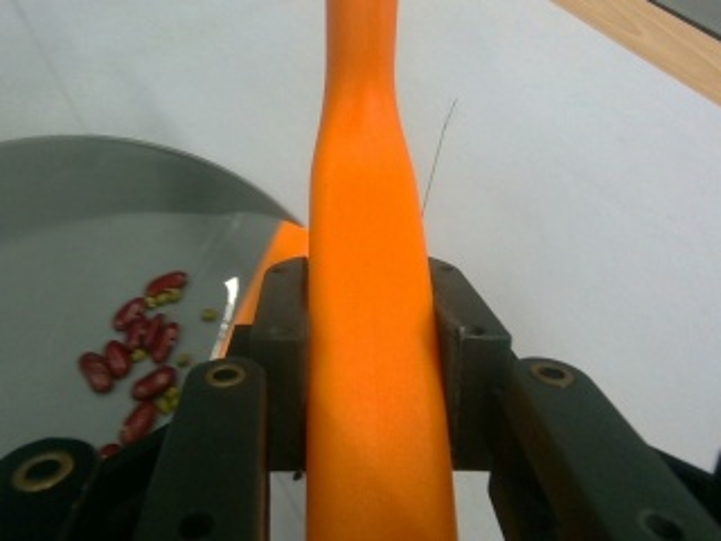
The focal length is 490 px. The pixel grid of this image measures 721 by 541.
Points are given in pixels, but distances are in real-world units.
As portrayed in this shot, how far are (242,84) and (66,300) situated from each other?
0.476 ft

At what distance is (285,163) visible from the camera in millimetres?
232

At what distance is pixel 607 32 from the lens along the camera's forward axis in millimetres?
351

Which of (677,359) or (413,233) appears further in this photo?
(677,359)

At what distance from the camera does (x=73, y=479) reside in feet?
0.173

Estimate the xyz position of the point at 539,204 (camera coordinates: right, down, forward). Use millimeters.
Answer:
(82, -31, 235)

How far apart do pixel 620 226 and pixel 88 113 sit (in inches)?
10.34

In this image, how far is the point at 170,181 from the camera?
20.7cm

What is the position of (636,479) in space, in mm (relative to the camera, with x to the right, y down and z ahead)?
(29, 22, 54)

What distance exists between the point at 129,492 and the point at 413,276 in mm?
58

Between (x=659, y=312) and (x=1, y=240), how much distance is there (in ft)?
0.902

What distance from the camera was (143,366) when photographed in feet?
0.570

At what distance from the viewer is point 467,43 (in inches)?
11.62

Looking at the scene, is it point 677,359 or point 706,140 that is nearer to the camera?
point 677,359

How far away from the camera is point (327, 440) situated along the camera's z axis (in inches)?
2.99

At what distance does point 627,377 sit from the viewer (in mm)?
193

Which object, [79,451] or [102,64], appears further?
[102,64]

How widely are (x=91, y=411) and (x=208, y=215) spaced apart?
92 millimetres

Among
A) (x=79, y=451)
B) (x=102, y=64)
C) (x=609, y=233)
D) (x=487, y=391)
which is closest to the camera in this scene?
(x=79, y=451)

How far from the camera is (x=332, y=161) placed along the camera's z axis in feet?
0.365

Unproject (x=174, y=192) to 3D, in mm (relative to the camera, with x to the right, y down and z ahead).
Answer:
(-83, -35, 210)

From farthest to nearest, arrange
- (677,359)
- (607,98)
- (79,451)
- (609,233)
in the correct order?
(607,98)
(609,233)
(677,359)
(79,451)

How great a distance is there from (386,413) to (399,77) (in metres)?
0.235
